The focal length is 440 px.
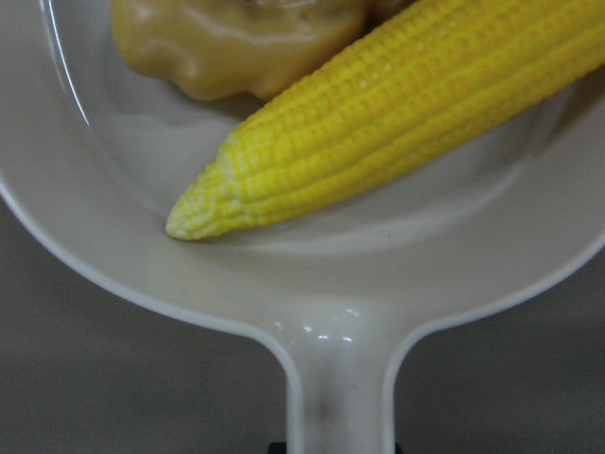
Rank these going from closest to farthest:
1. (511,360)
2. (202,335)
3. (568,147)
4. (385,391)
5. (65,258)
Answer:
1. (65,258)
2. (385,391)
3. (568,147)
4. (202,335)
5. (511,360)

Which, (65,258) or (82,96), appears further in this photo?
(82,96)

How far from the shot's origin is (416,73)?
0.14 meters

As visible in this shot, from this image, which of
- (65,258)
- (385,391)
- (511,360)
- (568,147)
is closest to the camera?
(65,258)

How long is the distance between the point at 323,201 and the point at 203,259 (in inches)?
1.93

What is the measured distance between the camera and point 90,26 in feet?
0.54

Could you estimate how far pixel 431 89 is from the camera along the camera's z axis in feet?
0.45

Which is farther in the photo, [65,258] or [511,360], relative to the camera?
[511,360]

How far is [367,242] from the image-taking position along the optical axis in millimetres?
181

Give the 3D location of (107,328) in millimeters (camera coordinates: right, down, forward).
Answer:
(-82, 42, 185)

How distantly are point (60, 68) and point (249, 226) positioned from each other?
0.09 m

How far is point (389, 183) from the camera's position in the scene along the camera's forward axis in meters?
0.18

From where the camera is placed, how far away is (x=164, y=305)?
125 mm

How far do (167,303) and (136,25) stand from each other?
9.0cm

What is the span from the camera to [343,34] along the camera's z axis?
0.15 metres

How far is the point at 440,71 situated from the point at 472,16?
1.8 centimetres

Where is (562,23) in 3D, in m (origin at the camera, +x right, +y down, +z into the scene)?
(0.078, -0.062, 0.130)

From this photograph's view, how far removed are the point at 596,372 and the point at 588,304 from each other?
0.04 meters

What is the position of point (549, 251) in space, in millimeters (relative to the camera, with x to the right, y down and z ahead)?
(79, 7, 141)

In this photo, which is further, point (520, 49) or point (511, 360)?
point (511, 360)

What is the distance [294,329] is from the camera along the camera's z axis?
5.87 inches

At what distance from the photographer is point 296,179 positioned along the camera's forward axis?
14.7 centimetres

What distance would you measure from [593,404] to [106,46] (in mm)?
277
